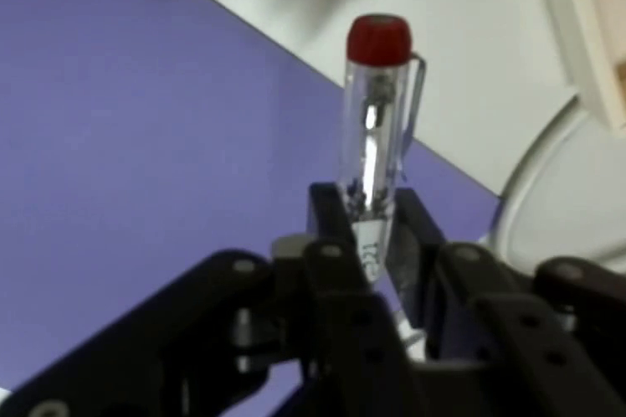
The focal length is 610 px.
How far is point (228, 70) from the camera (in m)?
0.251
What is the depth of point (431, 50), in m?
0.249
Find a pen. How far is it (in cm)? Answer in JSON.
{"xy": [376, 132], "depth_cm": 14.7}
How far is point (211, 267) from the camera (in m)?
0.120
